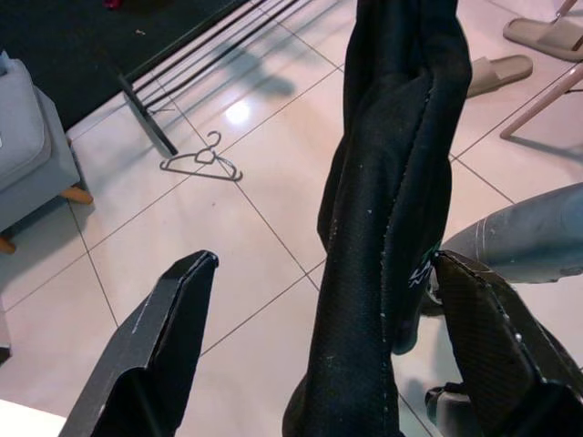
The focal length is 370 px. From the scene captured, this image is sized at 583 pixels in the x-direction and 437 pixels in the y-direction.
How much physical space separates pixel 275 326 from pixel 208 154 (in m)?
0.61

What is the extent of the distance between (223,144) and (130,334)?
3.993ft

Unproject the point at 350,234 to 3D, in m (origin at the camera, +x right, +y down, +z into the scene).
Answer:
(0.018, 0.005, 0.114)

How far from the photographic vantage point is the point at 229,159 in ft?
3.97

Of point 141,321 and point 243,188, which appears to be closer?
point 141,321

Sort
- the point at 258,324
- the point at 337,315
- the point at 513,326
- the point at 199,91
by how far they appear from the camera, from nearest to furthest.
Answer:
1. the point at 513,326
2. the point at 337,315
3. the point at 258,324
4. the point at 199,91

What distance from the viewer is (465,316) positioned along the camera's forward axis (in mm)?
90

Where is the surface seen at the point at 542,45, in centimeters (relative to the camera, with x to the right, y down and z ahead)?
(78.9, -54.1, 116.0)

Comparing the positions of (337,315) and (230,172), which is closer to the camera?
(337,315)

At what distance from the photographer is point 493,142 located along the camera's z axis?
1094 mm

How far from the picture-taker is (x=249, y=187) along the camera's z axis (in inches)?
45.43

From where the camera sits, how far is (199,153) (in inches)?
48.73

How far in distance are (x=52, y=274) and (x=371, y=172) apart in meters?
1.29

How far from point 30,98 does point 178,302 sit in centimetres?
128.5

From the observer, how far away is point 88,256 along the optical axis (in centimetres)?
113.9

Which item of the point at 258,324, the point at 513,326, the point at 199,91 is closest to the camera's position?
the point at 513,326

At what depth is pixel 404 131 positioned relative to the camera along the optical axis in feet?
0.38

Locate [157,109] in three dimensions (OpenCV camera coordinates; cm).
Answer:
(-50.6, -40.1, 137.5)

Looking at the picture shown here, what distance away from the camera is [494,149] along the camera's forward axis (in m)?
1.08

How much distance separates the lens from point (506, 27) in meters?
1.21

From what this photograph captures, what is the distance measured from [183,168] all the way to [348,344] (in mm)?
1196

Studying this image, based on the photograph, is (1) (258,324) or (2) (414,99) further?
(1) (258,324)
